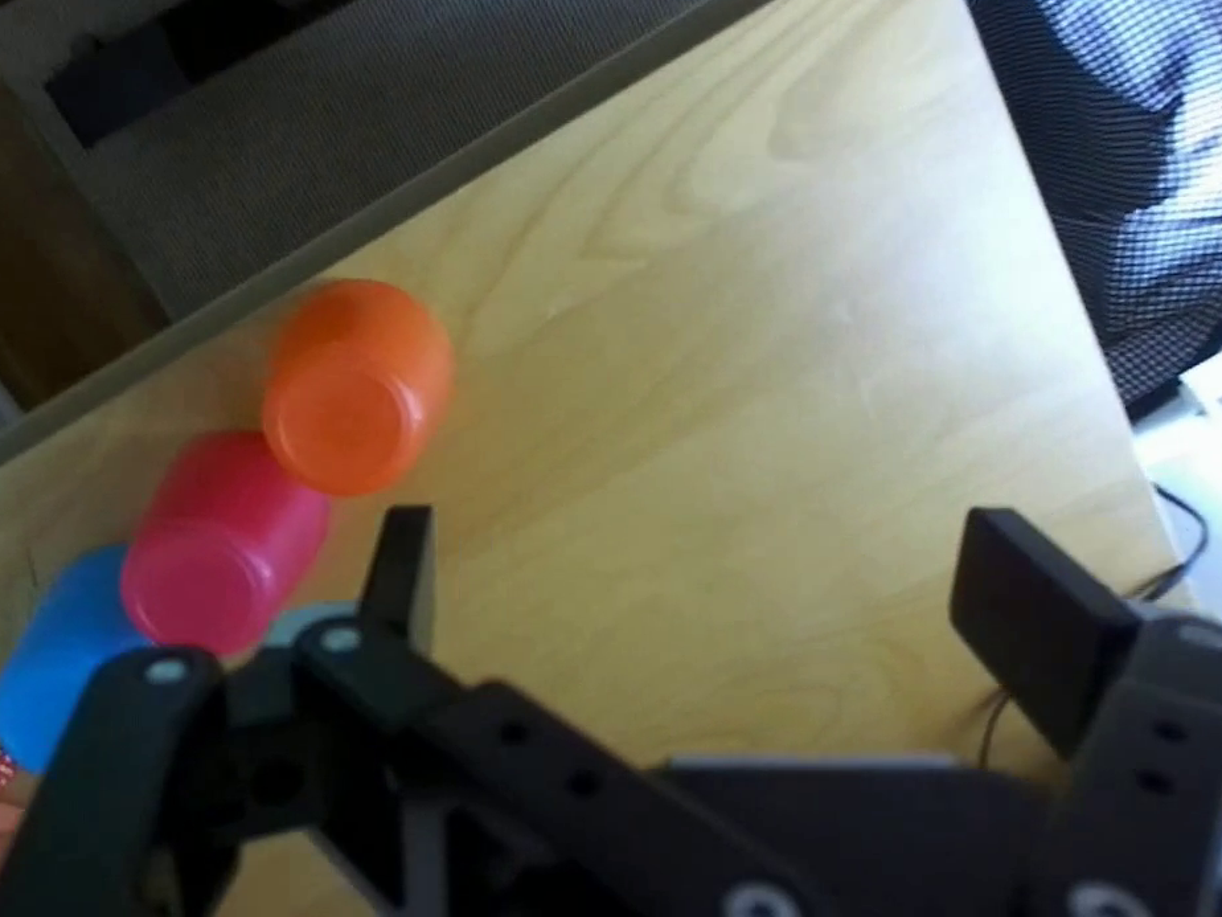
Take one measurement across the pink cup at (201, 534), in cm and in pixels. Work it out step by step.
Real size ~ 6.3 cm
Endpoints: (151, 503), (291, 590)
Apparent size = sqrt((291 - 151)**2 + (590 - 503)**2) = 165 px
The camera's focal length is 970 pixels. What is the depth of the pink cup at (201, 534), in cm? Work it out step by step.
Distance = focal length * real size / apparent size = 970 * 6.3 / 165 = 37.0 cm
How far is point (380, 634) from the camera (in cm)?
11.6
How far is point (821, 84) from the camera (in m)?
0.39
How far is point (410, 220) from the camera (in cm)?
40.0
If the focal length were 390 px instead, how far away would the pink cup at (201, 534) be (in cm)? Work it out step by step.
Distance = focal length * real size / apparent size = 390 * 6.3 / 165 = 14.9 cm
